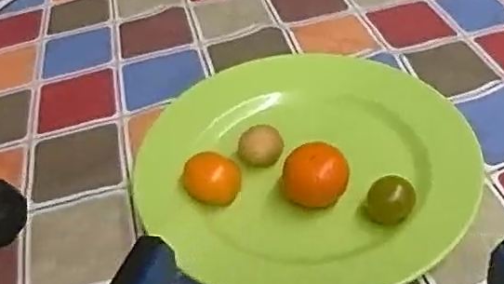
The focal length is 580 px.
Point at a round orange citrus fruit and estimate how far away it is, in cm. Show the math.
Position in the image: (313, 174)
Endpoints: (308, 210), (322, 142)
Size in pixels = sqrt((322 - 308)^2 + (210 - 142)^2) = 69 px
Actual size: about 4.1 cm
Depth = focal length * actual size / size in pixels = 580 * 4.1 / 69 = 34.5 cm
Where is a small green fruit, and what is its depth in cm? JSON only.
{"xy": [391, 199], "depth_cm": 32.2}
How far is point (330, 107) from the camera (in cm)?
42.0
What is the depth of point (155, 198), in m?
0.334
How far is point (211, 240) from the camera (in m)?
0.316
